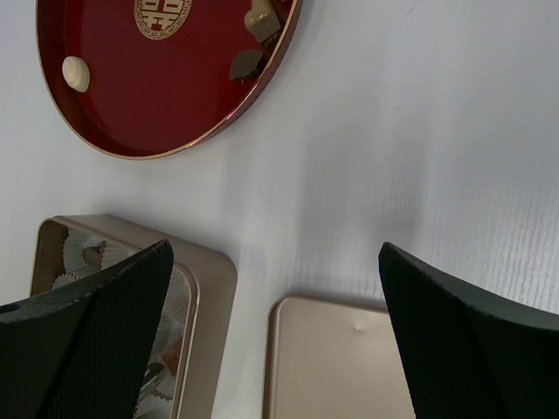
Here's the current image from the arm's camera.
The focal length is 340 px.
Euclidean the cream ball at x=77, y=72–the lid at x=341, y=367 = 379 mm
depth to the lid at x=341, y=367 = 258 mm
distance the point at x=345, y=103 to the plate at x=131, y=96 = 214 mm
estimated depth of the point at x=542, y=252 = 207 mm
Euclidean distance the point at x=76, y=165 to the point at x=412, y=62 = 351 mm
